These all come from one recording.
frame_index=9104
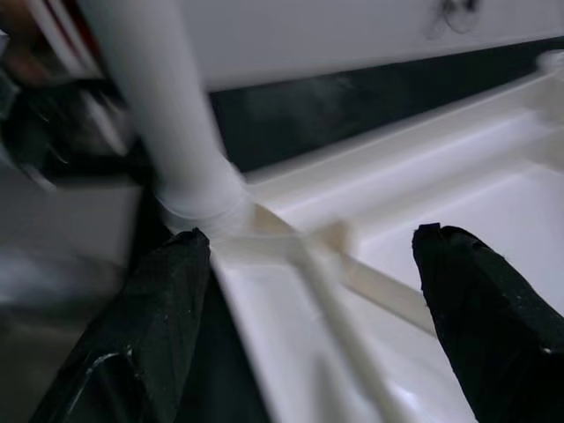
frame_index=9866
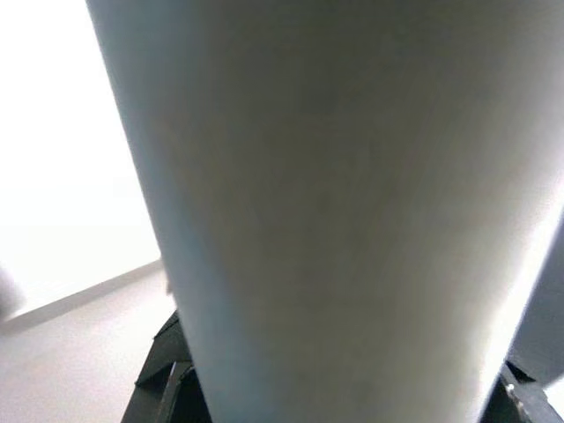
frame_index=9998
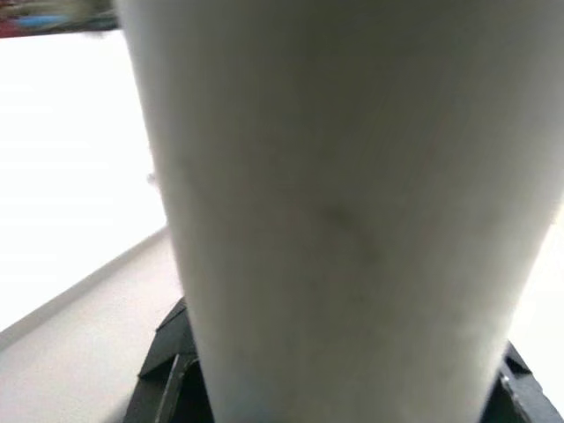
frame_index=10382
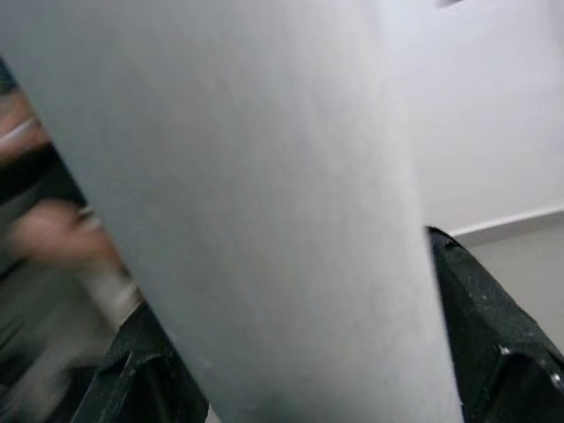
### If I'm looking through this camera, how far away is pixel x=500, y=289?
approximately 0.066 metres

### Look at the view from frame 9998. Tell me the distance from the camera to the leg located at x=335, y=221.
approximately 0.040 metres

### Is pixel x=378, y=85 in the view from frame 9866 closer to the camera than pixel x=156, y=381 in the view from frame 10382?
yep

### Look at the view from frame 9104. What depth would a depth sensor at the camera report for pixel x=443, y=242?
approximately 0.088 metres

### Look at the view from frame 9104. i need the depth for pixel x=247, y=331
approximately 0.190 metres

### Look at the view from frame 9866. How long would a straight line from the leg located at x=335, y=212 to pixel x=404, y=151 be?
approximately 0.010 metres

